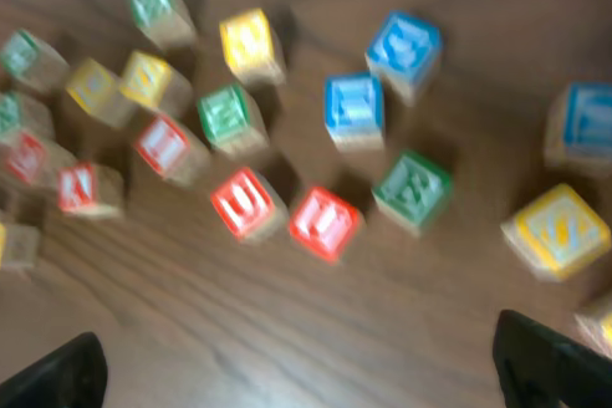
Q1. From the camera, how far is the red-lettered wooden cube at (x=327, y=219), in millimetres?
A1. The camera is 218 millimetres from the red-lettered wooden cube at (x=327, y=219).

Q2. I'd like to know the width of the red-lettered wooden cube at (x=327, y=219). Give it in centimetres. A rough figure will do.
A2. That'd be about 3 centimetres.

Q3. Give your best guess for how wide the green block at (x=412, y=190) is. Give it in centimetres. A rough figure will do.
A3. Best guess: 3 centimetres.

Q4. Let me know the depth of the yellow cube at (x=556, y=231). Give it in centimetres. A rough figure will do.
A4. 19 centimetres or so.

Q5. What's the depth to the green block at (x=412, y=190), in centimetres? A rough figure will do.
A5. Close to 21 centimetres.

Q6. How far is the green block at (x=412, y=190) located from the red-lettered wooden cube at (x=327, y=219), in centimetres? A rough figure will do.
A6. Roughly 5 centimetres.

